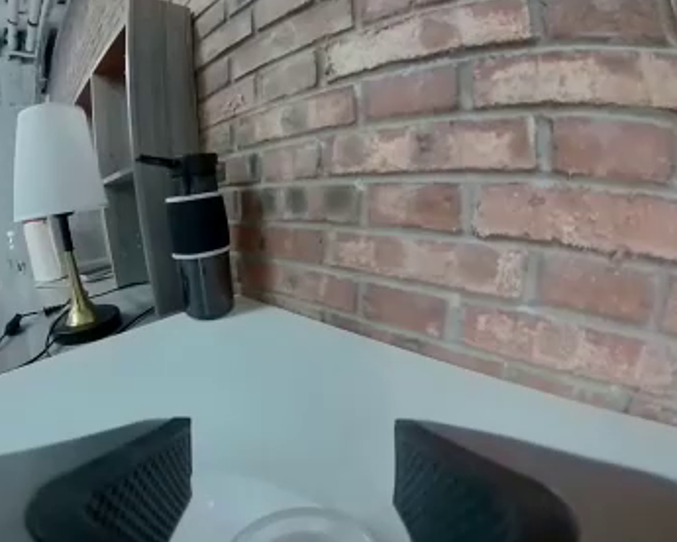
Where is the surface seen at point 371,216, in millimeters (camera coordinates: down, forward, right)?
(-63, 348, 40)

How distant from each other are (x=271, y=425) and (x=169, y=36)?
65.0 cm

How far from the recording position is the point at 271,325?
0.42 m

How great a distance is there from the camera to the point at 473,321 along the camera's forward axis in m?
0.30

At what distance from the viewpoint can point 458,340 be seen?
31.8cm

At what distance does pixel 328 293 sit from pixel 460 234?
191 millimetres

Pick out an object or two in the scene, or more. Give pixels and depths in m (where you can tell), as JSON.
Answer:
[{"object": "tumbler", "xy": [201, 236], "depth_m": 0.387}, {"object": "brick wall", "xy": [532, 34]}]

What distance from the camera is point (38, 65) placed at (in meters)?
1.68

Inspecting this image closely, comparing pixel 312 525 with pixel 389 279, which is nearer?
pixel 312 525

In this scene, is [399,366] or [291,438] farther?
[399,366]

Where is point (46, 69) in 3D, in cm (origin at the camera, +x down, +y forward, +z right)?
(-224.5, 186.9, -299.0)

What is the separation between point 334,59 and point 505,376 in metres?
0.41

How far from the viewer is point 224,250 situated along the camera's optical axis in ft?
1.38

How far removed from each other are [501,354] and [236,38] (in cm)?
58.0

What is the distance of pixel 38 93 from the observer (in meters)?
2.11

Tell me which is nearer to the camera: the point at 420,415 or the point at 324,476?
the point at 324,476

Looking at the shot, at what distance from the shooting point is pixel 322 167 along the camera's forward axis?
372 millimetres

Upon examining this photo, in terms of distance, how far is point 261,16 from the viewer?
1.175 feet
